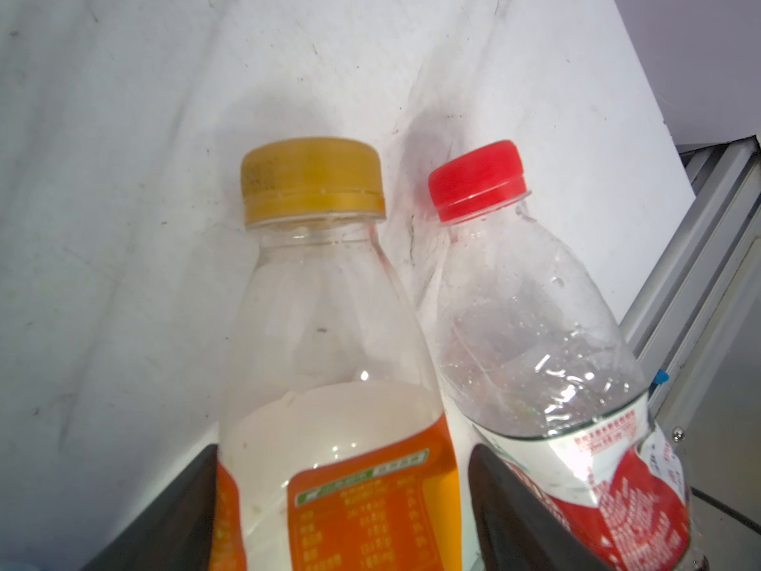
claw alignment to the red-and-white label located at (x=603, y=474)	Right by 0.082 meters, down by 0.010 meters
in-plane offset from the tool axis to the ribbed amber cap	Left by 0.007 meters, up by 0.074 meters
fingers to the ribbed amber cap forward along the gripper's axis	0.016 meters
